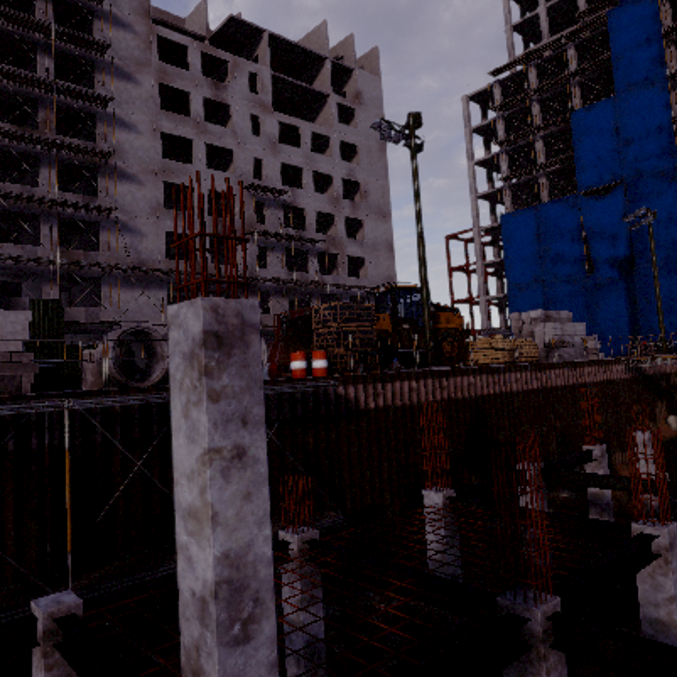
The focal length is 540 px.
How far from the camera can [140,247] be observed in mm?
38791

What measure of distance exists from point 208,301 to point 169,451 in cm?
1074

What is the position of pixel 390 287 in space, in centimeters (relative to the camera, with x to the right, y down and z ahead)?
(243, -253, 2720)

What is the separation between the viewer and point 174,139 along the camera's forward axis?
43.5m

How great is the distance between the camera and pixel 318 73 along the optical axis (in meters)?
56.4

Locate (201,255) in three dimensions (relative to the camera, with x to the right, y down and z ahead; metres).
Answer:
(-1.18, -0.71, 4.49)

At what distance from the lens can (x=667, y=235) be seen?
164ft

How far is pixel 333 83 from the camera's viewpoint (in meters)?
60.3

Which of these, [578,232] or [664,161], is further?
[578,232]

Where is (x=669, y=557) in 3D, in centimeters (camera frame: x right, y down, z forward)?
(619, 416, 1119)

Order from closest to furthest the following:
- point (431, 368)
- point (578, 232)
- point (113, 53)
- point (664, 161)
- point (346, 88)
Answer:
1. point (431, 368)
2. point (113, 53)
3. point (664, 161)
4. point (578, 232)
5. point (346, 88)

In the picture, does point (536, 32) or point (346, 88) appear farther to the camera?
point (536, 32)

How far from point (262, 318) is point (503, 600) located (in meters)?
39.7

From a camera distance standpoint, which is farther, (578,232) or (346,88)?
(346,88)

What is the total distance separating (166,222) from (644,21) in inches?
1796

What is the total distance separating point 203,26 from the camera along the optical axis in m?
50.1

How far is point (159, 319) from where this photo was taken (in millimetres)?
39377

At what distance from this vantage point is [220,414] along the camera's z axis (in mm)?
4404

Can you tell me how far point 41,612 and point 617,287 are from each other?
54.6 metres

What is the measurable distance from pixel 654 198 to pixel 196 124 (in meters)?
40.0

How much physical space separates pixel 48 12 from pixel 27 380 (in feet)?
110

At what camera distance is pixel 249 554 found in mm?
4486

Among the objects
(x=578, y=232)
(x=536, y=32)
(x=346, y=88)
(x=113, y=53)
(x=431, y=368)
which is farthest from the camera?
(x=536, y=32)
